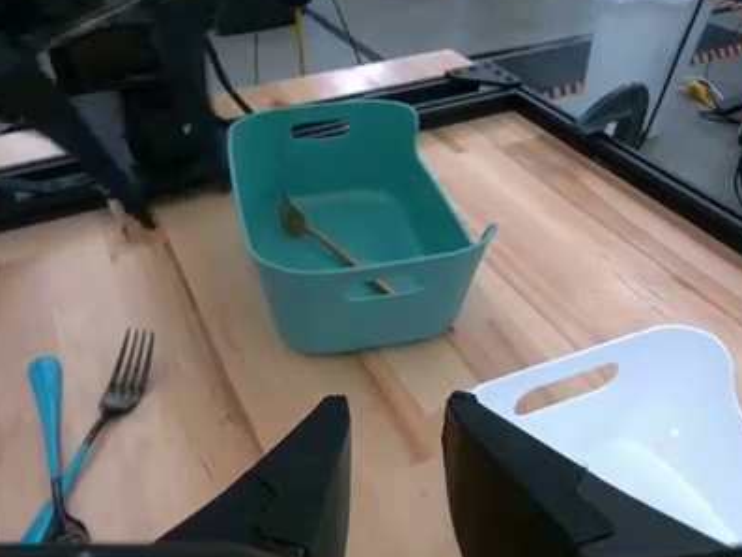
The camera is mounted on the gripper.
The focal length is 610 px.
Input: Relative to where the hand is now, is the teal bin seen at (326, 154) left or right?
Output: left
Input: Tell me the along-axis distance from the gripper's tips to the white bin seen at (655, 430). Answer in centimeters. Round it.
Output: 18
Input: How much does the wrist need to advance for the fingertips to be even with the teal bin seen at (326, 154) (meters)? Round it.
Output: 0.41
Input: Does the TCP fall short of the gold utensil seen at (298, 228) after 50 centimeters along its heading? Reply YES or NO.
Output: NO.
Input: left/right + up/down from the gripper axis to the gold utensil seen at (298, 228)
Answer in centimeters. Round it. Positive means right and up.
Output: [-5, -5]
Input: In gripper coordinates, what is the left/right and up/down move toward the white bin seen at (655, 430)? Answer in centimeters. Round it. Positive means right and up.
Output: [15, -11]
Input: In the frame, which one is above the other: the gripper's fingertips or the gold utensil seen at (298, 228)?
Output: The gold utensil seen at (298, 228).
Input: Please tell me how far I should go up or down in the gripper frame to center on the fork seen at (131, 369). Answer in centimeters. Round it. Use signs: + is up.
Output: -11
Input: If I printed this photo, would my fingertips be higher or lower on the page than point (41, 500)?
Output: Higher.
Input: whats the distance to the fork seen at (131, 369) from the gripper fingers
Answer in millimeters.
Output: 302
